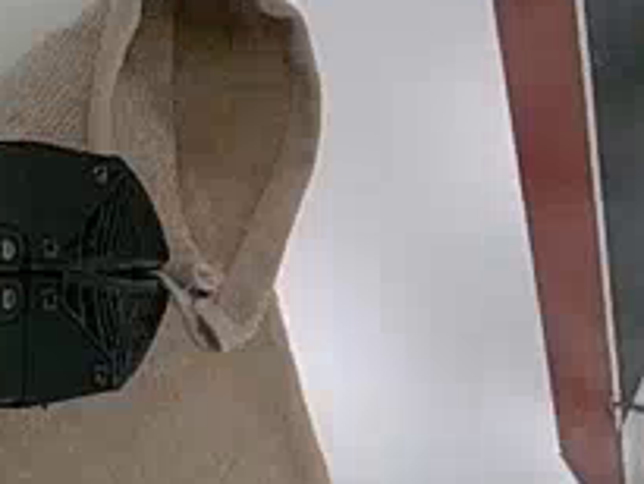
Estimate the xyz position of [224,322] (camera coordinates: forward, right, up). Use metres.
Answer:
(0.323, -0.044, -0.038)

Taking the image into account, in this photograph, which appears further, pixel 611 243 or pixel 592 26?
pixel 611 243

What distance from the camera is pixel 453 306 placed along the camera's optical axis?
1.738ft

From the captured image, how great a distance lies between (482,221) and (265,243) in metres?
0.276

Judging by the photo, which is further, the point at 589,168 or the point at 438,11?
the point at 589,168

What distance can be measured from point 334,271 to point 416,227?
3.67 inches

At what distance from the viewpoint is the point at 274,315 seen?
36.9cm

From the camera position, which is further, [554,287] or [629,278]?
[629,278]

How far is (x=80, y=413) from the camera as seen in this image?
295mm

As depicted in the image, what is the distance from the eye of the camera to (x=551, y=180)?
2787 mm

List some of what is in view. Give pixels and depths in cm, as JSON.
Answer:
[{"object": "towel", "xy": [186, 479], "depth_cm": 33.5}]

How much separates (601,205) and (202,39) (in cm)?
329.5

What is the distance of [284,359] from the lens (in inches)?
14.79

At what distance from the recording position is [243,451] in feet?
1.172

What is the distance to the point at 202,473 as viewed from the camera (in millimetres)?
340

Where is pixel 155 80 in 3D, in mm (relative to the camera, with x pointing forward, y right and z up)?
(313, -72, 71)

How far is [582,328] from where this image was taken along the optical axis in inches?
125.46

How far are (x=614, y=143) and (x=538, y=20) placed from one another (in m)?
1.097
